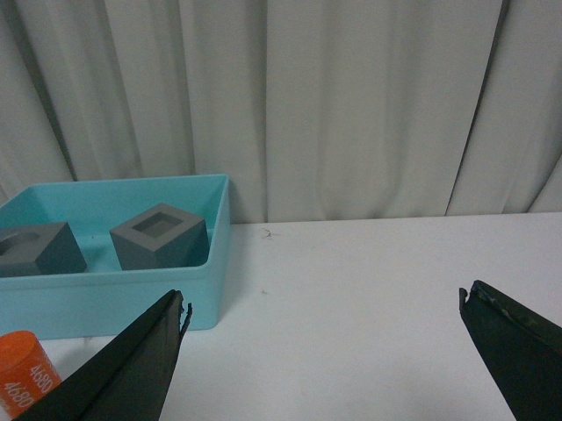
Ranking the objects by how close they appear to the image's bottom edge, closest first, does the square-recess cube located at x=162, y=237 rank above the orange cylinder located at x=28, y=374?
no

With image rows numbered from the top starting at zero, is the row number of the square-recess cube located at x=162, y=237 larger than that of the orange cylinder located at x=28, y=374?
no

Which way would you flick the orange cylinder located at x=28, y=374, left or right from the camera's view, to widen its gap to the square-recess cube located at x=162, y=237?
left

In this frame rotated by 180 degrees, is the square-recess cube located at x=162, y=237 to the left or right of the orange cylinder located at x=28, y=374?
left

